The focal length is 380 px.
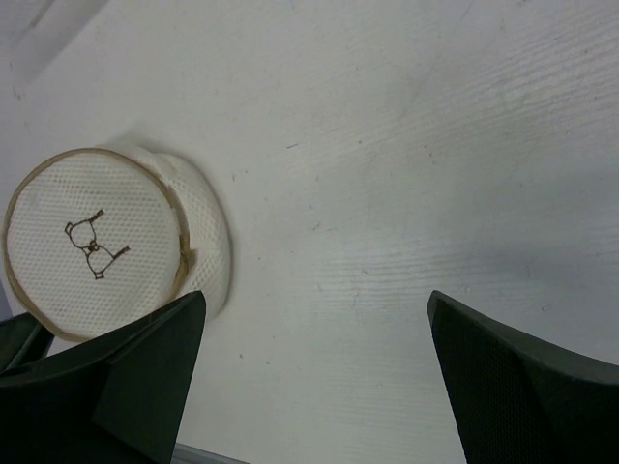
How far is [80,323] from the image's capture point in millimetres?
326

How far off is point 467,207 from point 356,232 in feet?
0.234

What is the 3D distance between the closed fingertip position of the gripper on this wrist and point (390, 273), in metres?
0.103

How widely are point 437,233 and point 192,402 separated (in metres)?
0.331

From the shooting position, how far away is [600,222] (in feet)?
0.572

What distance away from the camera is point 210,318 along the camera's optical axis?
1.138ft

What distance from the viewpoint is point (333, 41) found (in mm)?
228

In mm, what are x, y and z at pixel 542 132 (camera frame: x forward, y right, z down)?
(179, 107, -50)

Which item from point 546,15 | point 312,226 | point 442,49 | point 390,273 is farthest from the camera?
point 312,226

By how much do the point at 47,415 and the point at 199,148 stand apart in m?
0.276

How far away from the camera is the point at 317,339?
287 mm

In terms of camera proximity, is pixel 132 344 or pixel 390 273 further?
pixel 390 273

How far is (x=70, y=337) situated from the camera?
1.076 feet

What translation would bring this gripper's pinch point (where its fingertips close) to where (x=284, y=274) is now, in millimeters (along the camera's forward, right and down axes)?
(141, -23, 9)

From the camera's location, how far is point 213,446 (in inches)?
15.94

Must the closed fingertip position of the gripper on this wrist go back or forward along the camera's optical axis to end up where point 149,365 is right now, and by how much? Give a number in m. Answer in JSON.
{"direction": "back", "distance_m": 0.051}

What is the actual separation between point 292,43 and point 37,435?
0.796 feet

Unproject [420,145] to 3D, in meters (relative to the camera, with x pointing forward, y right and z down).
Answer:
(0.213, 0.058, -0.052)

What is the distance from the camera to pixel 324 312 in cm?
27.7

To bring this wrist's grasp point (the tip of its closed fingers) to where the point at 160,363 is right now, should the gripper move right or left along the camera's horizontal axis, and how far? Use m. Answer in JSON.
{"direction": "left", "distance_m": 0.042}

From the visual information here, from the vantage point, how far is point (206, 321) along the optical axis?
35.5cm

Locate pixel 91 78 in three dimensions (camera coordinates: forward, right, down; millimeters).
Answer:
(379, -228, -161)

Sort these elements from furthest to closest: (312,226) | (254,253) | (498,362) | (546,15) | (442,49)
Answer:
(254,253) → (312,226) → (442,49) → (546,15) → (498,362)

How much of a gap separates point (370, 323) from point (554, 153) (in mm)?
147

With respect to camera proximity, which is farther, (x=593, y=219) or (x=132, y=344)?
(x=593, y=219)

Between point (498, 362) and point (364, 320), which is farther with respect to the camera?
point (364, 320)

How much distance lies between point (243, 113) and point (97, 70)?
20.0cm
